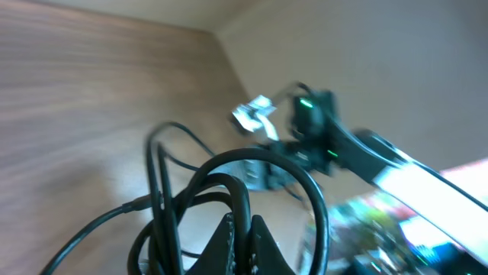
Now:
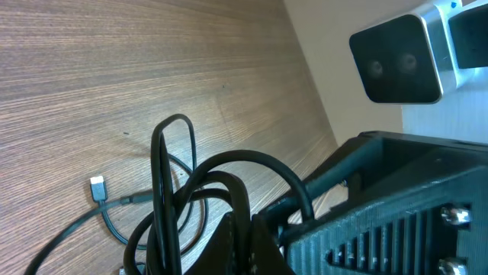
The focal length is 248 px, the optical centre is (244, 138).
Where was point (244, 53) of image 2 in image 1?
[198, 96]
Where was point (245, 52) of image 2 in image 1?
[199, 95]
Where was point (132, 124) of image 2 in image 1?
[115, 169]
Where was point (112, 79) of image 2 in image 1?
[95, 133]
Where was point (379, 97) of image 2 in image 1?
moved
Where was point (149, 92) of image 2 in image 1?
[125, 140]
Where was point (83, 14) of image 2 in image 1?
[65, 82]
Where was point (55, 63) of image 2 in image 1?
[47, 127]
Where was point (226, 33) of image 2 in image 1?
[182, 81]
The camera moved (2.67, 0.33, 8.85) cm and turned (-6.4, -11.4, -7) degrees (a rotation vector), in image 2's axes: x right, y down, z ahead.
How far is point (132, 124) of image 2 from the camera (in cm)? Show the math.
Same point in image 1: (115, 169)
Lens distortion: small
With the camera's turn undone = (115, 169) rotated by (6.4, 11.4, 7) degrees = (172, 128)
Shift in x = 172 - 132 = 40 px
Pixels from centre = 172 - 244 = -72 px
Depth = (focal length * move right - pixels from centre * move ahead) / shift = (248 * 2.67 - (-72) * 8.85) / 40 = (662.16 - (-637.2)) / 40 = 1299.36 / 40 = 32.5 cm
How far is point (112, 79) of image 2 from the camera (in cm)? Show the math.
Same point in image 1: (95, 133)
Lens distortion: small
With the camera's turn undone = (95, 133) rotated by (6.4, 11.4, 7) degrees = (157, 93)
Shift in x = 157 - 112 = 45 px
Pixels from centre = 157 - 244 = -87 px
Depth = (focal length * move right - pixels from centre * move ahead) / shift = (248 * 2.67 - (-87) * 8.85) / 45 = (662.16 - (-769.95)) / 45 = 1432.11 / 45 = 31.8 cm
